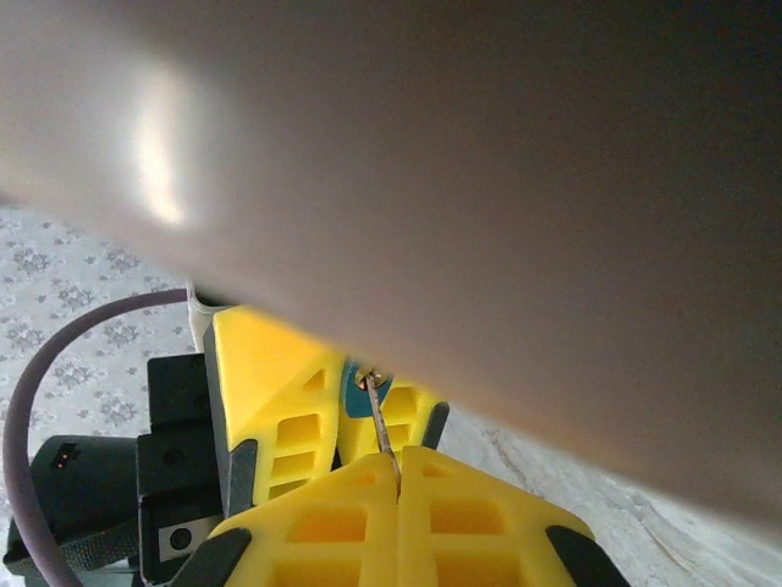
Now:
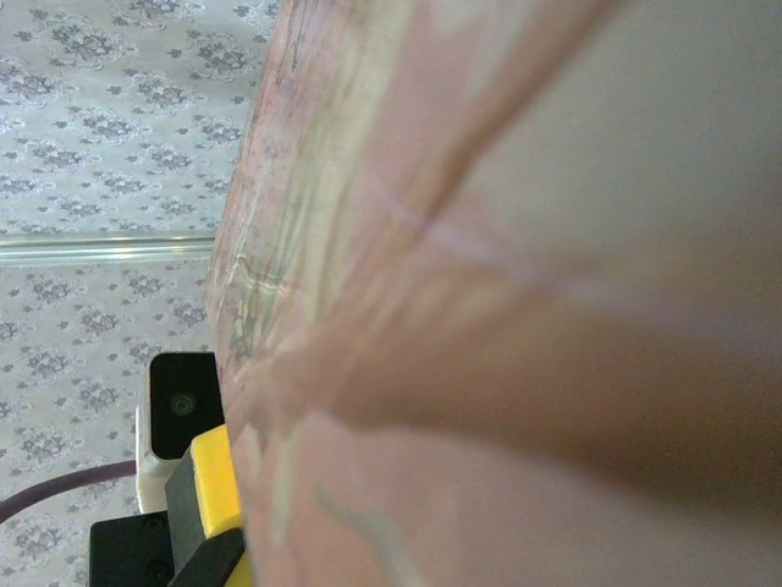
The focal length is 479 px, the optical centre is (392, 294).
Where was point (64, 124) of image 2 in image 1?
out of view
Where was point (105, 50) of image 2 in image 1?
out of view
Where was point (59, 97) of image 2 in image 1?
out of view
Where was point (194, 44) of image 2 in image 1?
out of view
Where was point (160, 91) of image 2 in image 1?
out of view
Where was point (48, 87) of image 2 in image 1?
out of view
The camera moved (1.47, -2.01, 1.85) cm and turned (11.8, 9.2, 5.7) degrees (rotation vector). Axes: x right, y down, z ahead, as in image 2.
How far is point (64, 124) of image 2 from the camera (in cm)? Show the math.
In image 1: out of view, so can't triangulate
Depth by eye: about 55.1 cm
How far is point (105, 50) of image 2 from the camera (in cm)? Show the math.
In image 1: out of view, so can't triangulate
Depth by eye: about 48.0 cm
